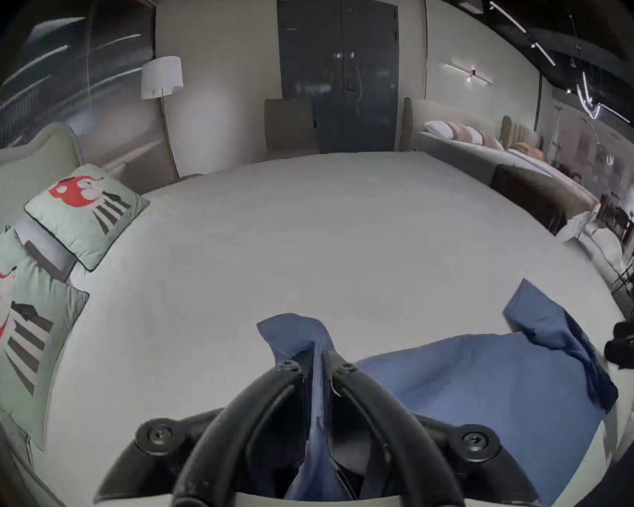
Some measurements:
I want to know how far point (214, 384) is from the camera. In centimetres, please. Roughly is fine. Looking through the camera, point (214, 384) is about 20 centimetres away.
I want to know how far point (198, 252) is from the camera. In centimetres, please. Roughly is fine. Looking through the camera, point (198, 252) is about 41 centimetres away.
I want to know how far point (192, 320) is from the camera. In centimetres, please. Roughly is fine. Looking through the camera, point (192, 320) is about 28 centimetres away.
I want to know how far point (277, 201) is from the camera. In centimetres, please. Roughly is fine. Looking through the camera, point (277, 201) is about 57 centimetres away.
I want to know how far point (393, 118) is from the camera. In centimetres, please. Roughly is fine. Looking through the camera, point (393, 118) is about 232 centimetres away.
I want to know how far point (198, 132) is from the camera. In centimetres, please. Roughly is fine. Looking through the camera, point (198, 132) is about 184 centimetres away.
